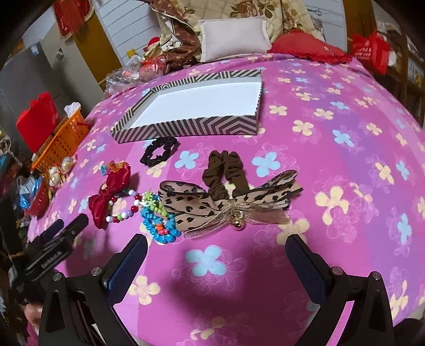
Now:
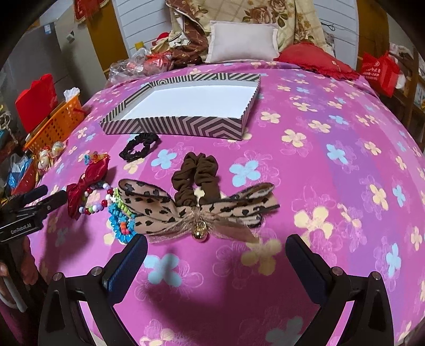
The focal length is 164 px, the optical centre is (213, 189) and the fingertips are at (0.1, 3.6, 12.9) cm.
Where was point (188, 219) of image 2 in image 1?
[226, 211]
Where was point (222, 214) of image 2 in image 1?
[255, 202]
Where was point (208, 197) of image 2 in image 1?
[239, 189]
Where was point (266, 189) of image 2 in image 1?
[290, 176]
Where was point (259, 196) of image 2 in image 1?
[286, 182]
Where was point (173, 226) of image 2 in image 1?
[213, 219]
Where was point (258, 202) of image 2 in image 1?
[284, 188]
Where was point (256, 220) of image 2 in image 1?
[285, 204]
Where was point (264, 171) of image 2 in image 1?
[283, 161]
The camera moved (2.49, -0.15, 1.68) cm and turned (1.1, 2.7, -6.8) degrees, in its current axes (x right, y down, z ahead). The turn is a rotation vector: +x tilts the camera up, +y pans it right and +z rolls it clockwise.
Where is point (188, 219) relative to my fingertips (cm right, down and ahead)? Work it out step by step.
Same point in image 1: (226, 211)
Lens distortion: small
With the camera's turn undone = (226, 211) rotated by (-1.1, -2.7, 6.8) degrees = (215, 215)
Parallax in x = 215 - 188 = 27 px
Pixels from centre = 215 - 213 = 2 px
Depth = (focal length * move right - pixels from centre * move ahead) / parallax = (164 * 2.49 - 2 * 1.68) / 27 = (408.36 - 3.36) / 27 = 405 / 27 = 15.0 cm
Right of the camera ≈ -2.4 cm
Down from the camera ≈ 2.9 cm
Offset = (right, down, depth) - fingertips = (-2.4, 2.9, 15.0) - (0.1, 3.6, 12.9) = (-2.5, -0.7, 2.1) cm
Between the fingers? no
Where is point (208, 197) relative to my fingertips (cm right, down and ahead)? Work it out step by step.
Same point in image 1: (239, 189)
Lens distortion: small
With the camera's turn undone = (239, 189) rotated by (-1.1, -2.7, 6.8) degrees = (231, 195)
Parallax in x = 231 - 208 = 23 px
Pixels from centre = 231 - 213 = 18 px
Depth = (focal length * move right - pixels from centre * move ahead) / parallax = (164 * 2.49 - 18 * 1.68) / 23 = (408.36 - 30.24) / 23 = 378.12 / 23 = 16.4 cm
Right of the camera = (x - centre x) * depth / focal length = (208 - 213) * 16.4 / 164 = -0.5 cm
Down from the camera = (y - centre y) * depth / focal length = (197 - 189) * 16.4 / 164 = 0.8 cm
Offset = (right, down, depth) - fingertips = (-0.5, 0.8, 16.4) - (0.1, 3.6, 12.9) = (-0.6, -2.8, 3.5) cm
Between the fingers? no
